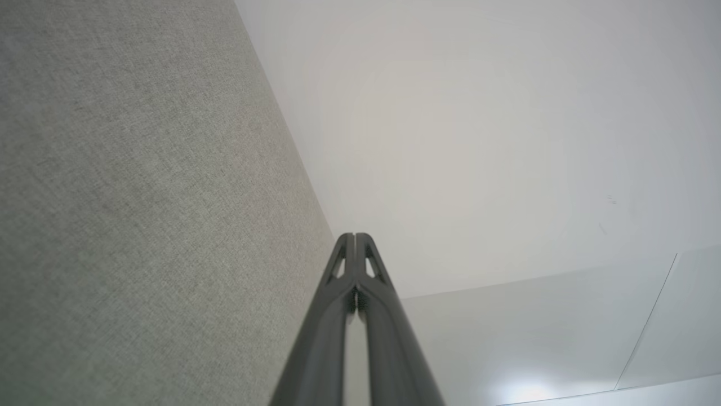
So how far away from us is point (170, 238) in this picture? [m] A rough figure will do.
0.17 m
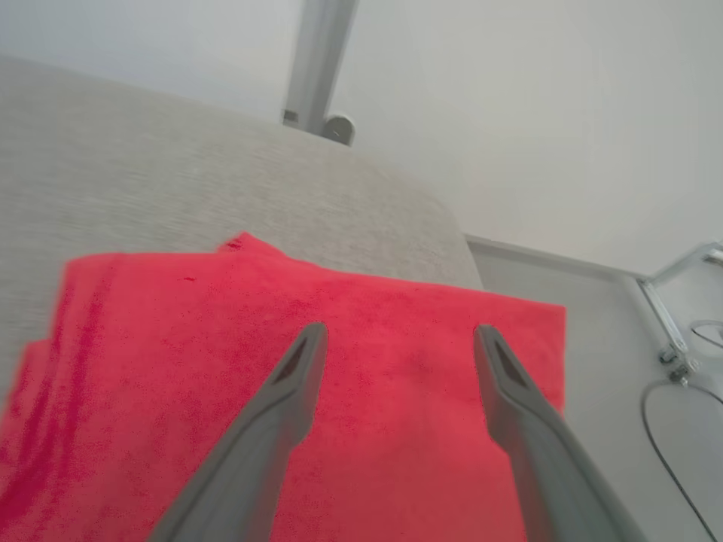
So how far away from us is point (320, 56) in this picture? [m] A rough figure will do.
0.44 m
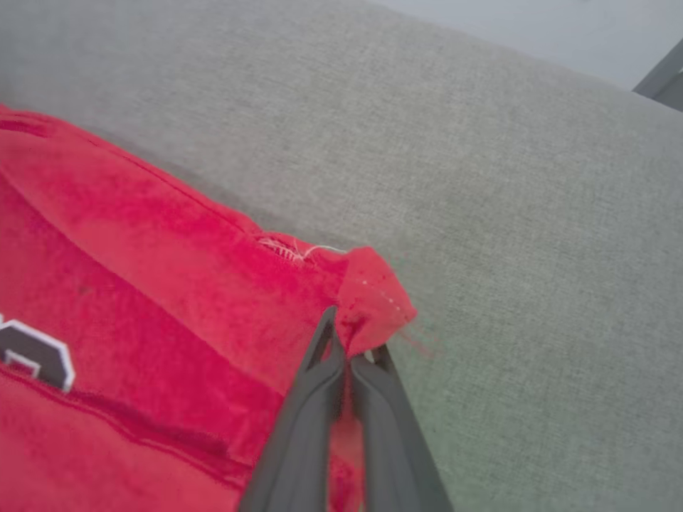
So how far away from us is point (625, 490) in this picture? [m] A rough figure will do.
0.15 m
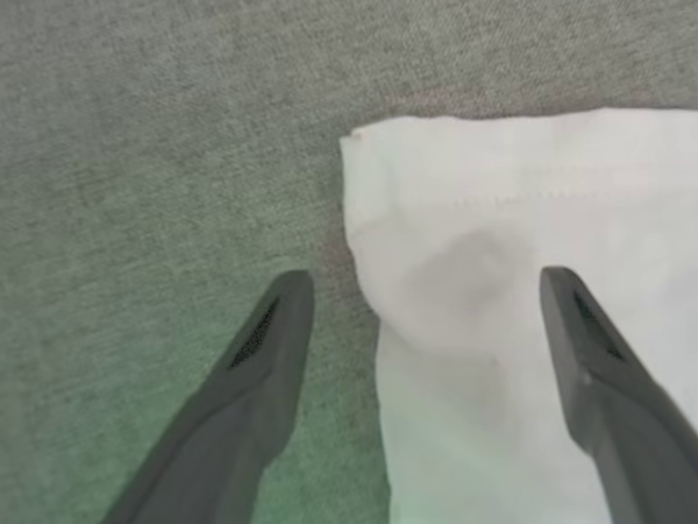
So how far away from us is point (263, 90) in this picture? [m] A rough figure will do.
0.15 m
